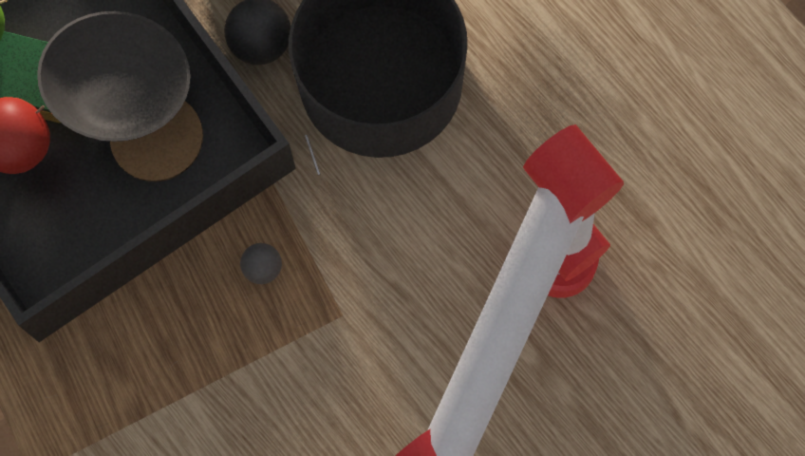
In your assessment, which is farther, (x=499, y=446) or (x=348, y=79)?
(x=348, y=79)

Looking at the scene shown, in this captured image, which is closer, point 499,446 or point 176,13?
point 499,446

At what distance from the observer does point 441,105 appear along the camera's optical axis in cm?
140.7

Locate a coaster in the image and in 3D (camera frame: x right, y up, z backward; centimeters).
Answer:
(162,148), at (-23.8, 7.9, -147.9)

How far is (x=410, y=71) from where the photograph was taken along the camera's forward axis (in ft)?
4.925

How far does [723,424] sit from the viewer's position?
1401mm

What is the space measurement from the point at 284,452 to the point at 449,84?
15.77 inches

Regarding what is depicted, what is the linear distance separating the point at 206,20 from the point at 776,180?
1.953ft

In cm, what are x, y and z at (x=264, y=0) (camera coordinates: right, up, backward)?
(-13.6, 22.4, -146.9)

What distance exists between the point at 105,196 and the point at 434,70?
0.350m

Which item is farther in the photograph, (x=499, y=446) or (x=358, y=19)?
(x=358, y=19)

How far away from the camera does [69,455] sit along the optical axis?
1.402 metres

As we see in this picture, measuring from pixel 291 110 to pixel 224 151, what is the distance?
0.079m

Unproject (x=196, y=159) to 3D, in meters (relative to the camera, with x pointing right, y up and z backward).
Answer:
(-0.204, 0.068, -1.480)

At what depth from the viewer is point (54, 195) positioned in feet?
4.828

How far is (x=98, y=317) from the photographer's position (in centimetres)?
143.9

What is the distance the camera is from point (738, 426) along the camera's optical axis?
140.0 centimetres

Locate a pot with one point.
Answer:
(379, 70)

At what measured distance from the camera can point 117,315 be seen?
1.439 meters
